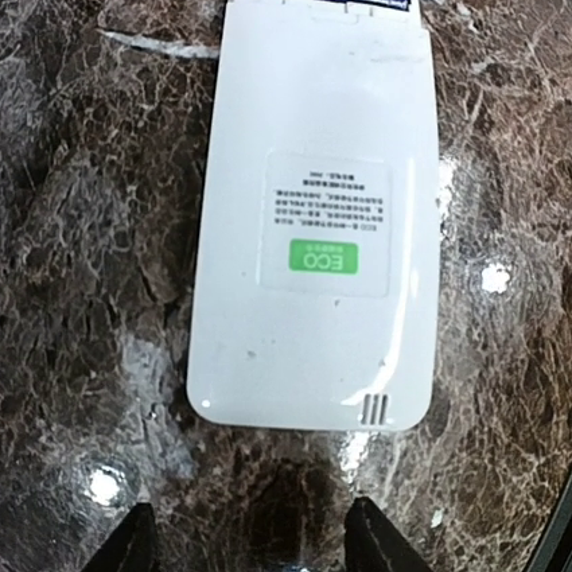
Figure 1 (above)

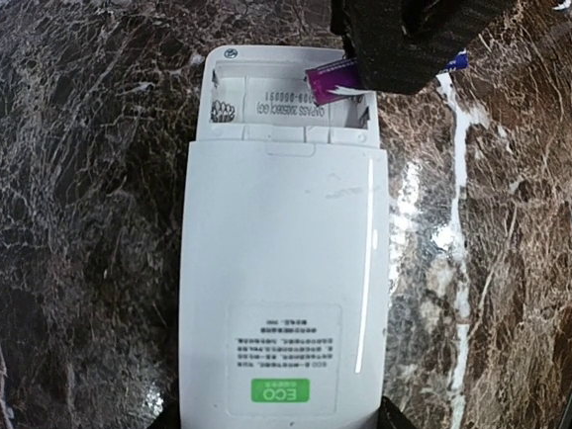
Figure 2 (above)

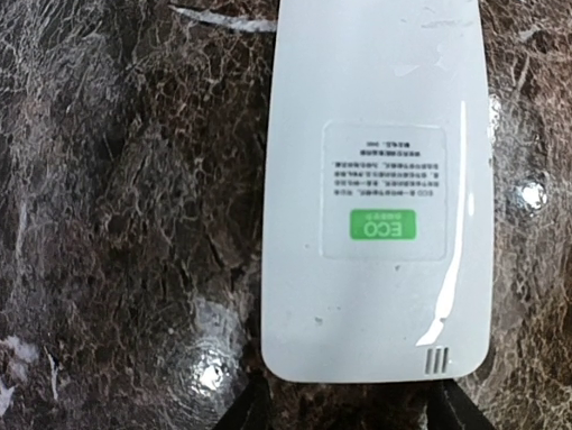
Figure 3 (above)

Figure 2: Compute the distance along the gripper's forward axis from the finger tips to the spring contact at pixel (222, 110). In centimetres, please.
Approx. 3.9 centimeters
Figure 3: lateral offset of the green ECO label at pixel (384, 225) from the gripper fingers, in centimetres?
Right 0.7 centimeters
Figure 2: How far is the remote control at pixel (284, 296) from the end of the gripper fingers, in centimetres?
Approx. 4.1 centimeters
